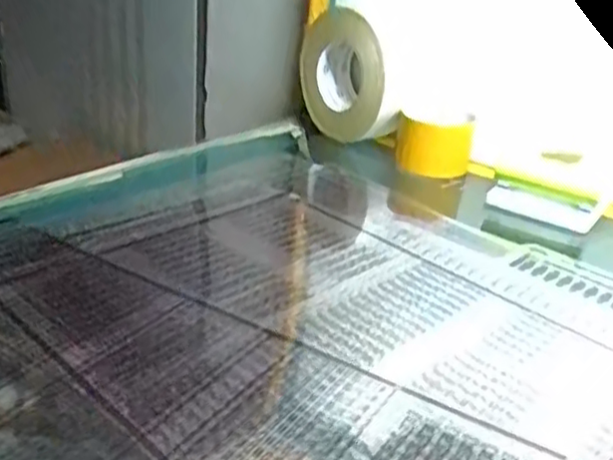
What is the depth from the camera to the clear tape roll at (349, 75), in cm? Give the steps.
Edge pixels: (347, 7), (347, 143)
True span across the view: about 15.1 cm
Span in pixels = 143 - 7 = 136 px
Focal length: about 680 px
Depth = focal length * true span / span in pixels = 680 * 15.1 / 136 = 75.5 cm
